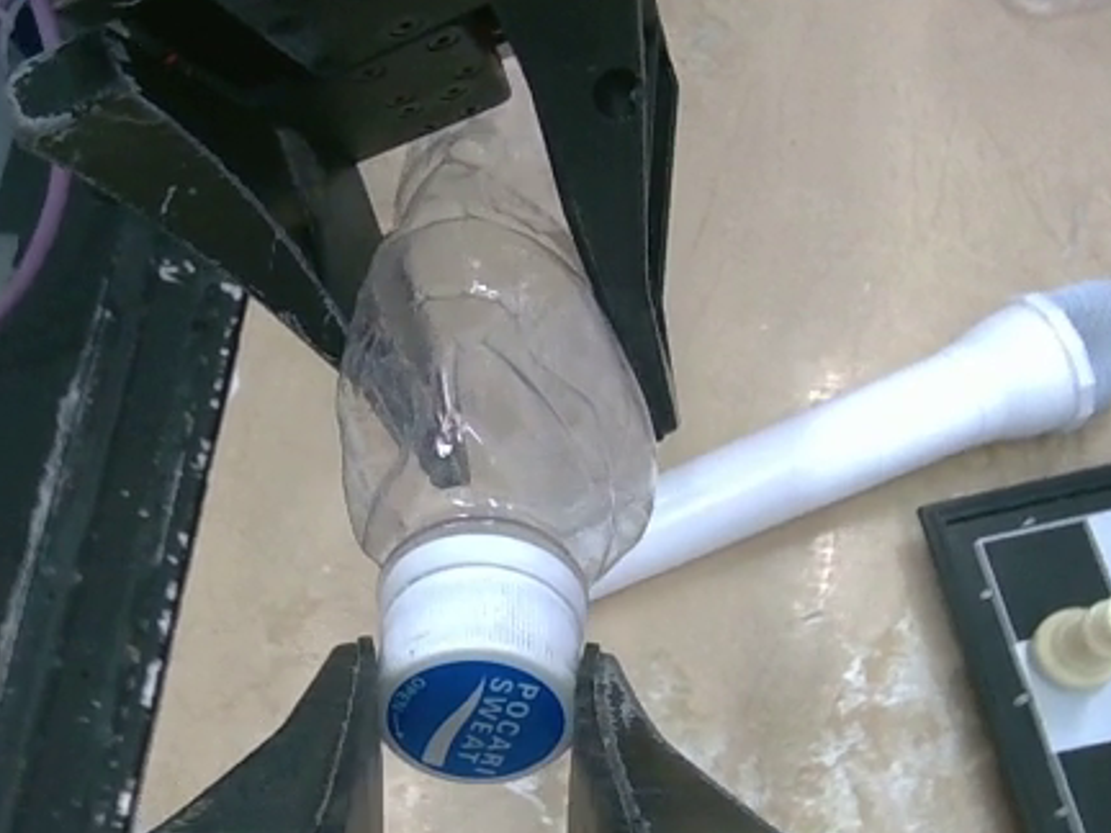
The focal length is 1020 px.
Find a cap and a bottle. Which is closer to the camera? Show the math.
Cap: pixel (479, 608), depth ≈ 13.5 cm
Bottle: pixel (497, 435), depth ≈ 15.8 cm
Compare the depths: 13.5 < 15.8
Answer: cap
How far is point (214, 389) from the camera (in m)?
0.41
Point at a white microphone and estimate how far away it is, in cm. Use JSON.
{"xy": [1055, 356], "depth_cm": 32.1}
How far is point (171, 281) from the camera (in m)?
0.43
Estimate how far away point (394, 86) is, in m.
0.19
